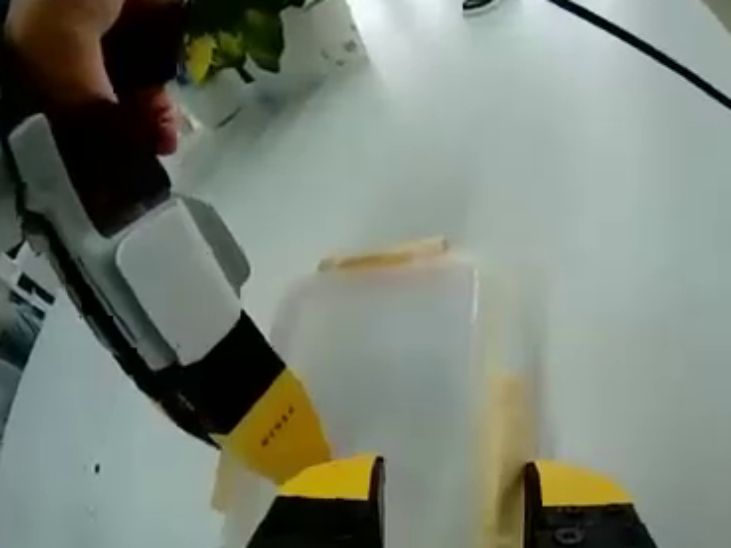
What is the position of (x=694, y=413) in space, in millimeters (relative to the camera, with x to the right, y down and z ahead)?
(141, 65, 136)

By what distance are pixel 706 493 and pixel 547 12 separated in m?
0.53

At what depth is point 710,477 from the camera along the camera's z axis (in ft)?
0.38

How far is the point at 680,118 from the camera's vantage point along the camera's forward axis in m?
0.23

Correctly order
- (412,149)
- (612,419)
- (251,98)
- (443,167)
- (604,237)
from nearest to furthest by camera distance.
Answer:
(612,419)
(604,237)
(443,167)
(412,149)
(251,98)

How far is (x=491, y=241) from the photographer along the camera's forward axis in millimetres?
254

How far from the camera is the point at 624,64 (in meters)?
0.29

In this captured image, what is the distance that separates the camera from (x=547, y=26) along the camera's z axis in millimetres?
390

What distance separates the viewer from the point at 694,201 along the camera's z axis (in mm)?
189

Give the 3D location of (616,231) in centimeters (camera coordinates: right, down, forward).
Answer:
(14.2, -2.5, 20.9)

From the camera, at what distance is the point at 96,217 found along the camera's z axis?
79 millimetres

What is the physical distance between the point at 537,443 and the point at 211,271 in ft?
0.52

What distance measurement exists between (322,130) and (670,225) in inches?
15.29

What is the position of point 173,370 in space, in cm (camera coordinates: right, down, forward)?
(-4.8, 2.3, 9.5)

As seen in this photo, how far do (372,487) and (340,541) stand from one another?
0.02 m

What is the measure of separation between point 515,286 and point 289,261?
0.20 m

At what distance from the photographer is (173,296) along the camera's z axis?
0.09 metres

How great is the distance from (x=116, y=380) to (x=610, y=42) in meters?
0.64

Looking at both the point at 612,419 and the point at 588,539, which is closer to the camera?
the point at 588,539

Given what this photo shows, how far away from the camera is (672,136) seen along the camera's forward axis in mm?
222

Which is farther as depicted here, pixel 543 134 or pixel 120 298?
pixel 543 134

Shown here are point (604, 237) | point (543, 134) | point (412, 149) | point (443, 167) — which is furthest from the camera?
point (412, 149)

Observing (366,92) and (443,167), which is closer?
(443,167)
